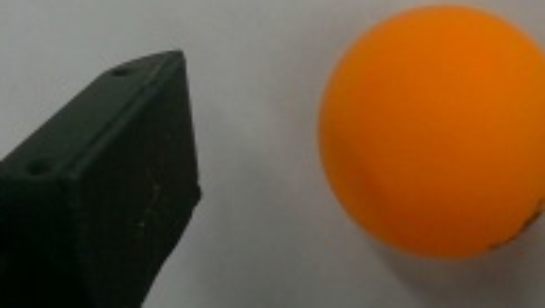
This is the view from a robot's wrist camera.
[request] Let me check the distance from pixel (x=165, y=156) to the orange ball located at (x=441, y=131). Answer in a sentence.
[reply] The distance separating pixel (x=165, y=156) and the orange ball located at (x=441, y=131) is roughly 3.9 cm.
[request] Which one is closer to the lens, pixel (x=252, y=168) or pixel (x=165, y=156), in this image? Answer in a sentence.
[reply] Of pixel (x=252, y=168) and pixel (x=165, y=156), the one in front from the camera's view is pixel (x=165, y=156).
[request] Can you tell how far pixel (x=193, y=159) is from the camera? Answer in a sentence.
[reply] Looking through the camera, pixel (x=193, y=159) is about 10.2 cm away.
